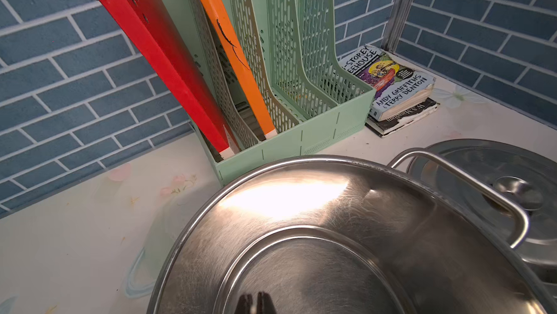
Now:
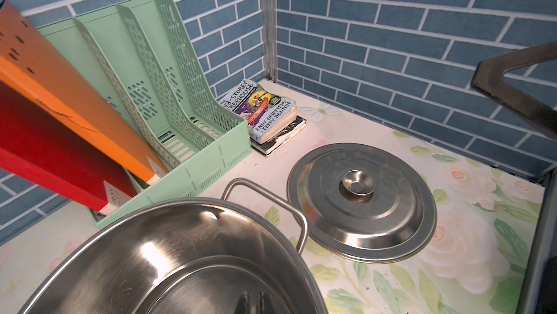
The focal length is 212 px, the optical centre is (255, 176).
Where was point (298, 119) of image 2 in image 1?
[429, 101]
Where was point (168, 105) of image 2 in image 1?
[282, 61]
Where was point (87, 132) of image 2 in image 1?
[241, 66]
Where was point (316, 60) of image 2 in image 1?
[465, 32]
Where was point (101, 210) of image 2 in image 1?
[221, 153]
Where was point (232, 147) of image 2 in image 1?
[349, 118]
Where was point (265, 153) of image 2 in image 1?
[381, 133]
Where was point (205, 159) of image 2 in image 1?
[321, 125]
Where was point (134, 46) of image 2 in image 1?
out of view
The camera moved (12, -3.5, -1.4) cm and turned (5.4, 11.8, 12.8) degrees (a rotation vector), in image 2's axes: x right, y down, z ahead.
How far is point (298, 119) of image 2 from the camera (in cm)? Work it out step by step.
Same point in image 1: (429, 101)
Lens distortion: small
Corrected for the turn = (429, 101) rotated by (-5.4, -11.8, -12.8) degrees = (347, 104)
Parallax in x = 347 - 298 = 49 px
Pixels from centre = 347 - 255 = 92 px
Depth = (focal length × move right - pixels from centre × move ahead) / parallax = (212 × 12 - 92 × (-1.4)) / 49 = (2544 - (-128.8)) / 49 = 2672.8 / 49 = 54.5 cm
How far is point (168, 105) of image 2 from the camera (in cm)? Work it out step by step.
Same point in image 1: (282, 61)
Lens distortion: small, but non-square pixels can throw off triangulation
Estimated depth ≈ 51.5 cm
